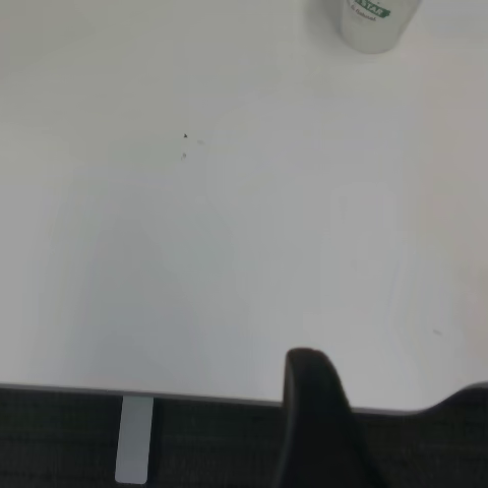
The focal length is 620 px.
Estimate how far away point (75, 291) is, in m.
0.51
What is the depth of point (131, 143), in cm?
57.5
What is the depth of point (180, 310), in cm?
50.1
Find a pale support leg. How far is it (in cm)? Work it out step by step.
Position in the image: (133, 451)
Opposite edges: (119, 439), (149, 441)
Size in the image = sqrt((149 - 119)^2 + (441 - 439)^2) = 30 px
Actual size: about 6.5 cm
Depth = focal length * actual size / size in the image = 620 * 6.5 / 30 = 134.3 cm
